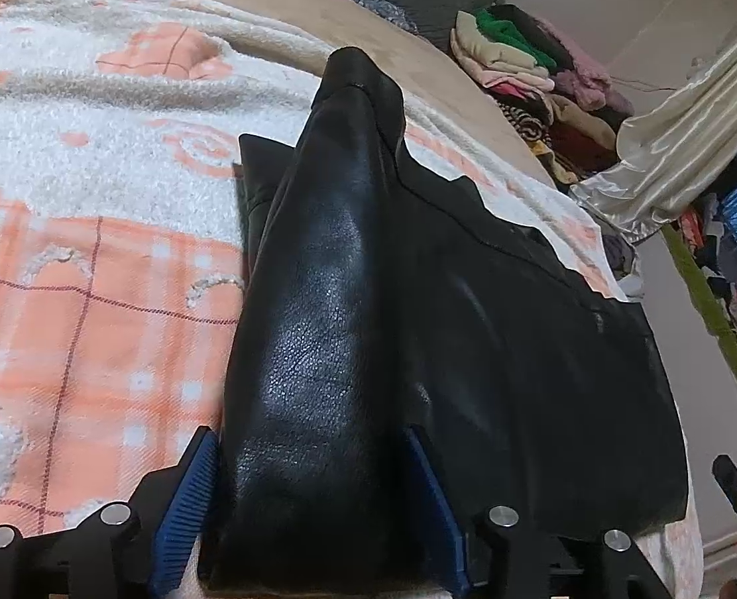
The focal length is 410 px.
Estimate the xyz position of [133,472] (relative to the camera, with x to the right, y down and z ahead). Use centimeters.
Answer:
(-6.9, 5.1, 9.9)

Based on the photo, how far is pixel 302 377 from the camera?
4.07 inches

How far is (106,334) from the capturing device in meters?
0.12

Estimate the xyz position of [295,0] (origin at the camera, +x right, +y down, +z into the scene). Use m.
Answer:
(-0.135, -0.695, 0.743)

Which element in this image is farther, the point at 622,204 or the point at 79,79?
the point at 622,204

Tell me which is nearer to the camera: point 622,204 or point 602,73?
point 602,73

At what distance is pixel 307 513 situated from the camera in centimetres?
9.2

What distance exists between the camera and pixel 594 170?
1717mm

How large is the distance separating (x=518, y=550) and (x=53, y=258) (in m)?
0.17

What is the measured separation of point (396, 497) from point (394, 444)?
0.050 ft

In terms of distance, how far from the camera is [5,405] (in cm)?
8.2

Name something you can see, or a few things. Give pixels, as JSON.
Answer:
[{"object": "black leather garment", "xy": [476, 347]}]

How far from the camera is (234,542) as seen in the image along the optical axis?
0.275ft

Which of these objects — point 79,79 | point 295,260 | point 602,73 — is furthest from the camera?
point 602,73

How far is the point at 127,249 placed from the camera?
0.14 metres

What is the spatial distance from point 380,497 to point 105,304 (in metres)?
0.11

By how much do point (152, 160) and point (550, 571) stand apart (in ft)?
0.75

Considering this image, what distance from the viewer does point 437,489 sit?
8.5cm
